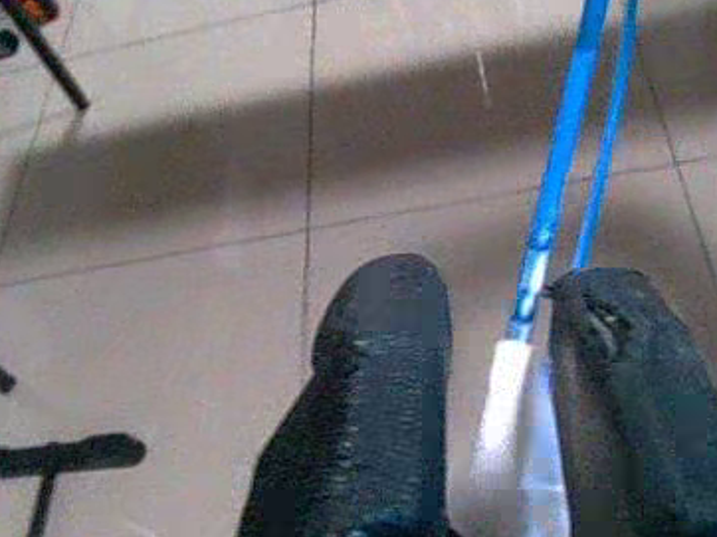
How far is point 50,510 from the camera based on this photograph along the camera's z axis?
43.52 inches

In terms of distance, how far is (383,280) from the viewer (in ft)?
0.29

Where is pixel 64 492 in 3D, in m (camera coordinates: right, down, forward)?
(-0.388, 0.298, 1.116)

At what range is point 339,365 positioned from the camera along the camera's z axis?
0.07m

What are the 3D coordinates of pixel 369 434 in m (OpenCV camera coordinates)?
(0.001, 0.013, 0.065)

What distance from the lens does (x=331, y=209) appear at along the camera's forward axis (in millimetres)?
1257

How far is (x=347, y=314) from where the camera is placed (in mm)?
82

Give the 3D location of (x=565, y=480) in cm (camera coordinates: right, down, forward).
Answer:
(2.1, 2.2, 8.2)

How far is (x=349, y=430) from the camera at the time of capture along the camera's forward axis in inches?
2.58

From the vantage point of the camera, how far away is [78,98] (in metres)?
1.55

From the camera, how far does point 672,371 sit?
71 mm

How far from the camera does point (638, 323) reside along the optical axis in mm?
78

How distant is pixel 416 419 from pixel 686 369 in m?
0.03
